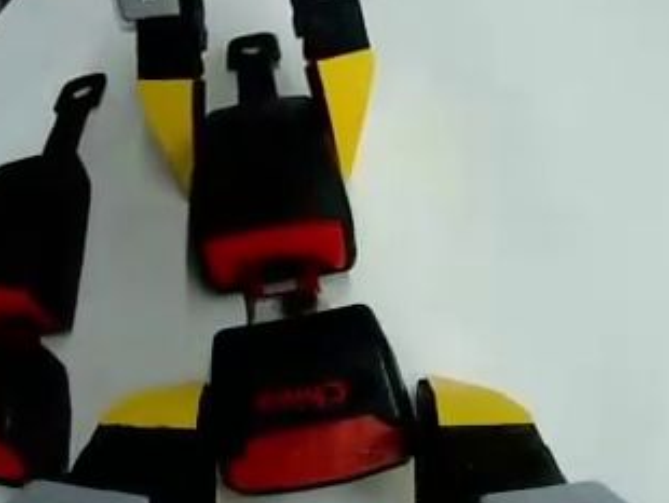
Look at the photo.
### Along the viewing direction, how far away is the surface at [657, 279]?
Along the camera's viewing axis, the surface at [657, 279] is 150 millimetres out.

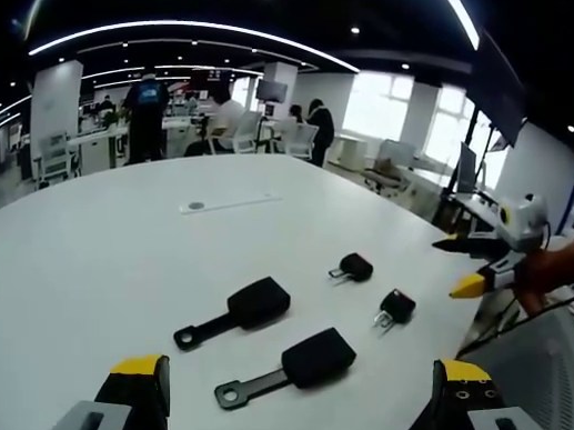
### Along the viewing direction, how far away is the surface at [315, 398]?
Along the camera's viewing axis, the surface at [315, 398] is 189 millimetres out.

